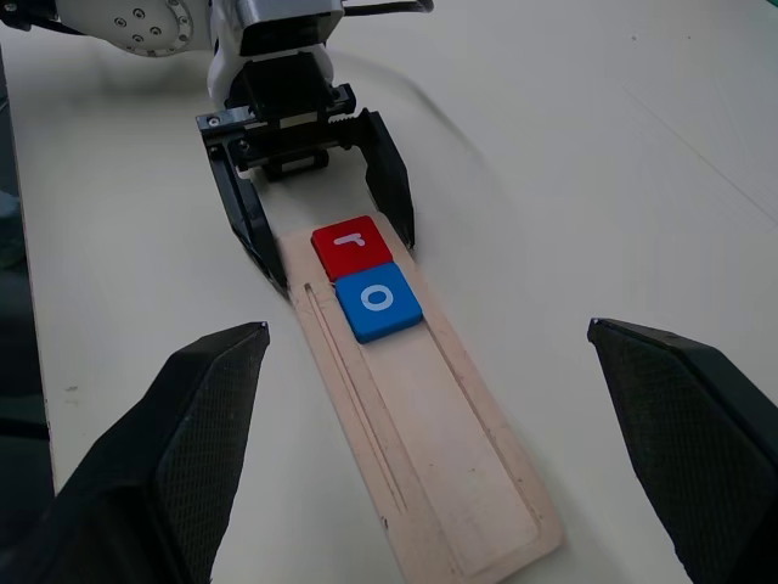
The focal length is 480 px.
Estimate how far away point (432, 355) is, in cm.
21.9
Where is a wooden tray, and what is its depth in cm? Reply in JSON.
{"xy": [460, 498], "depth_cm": 19.0}
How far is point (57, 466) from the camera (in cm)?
18.8
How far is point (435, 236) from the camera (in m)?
0.26
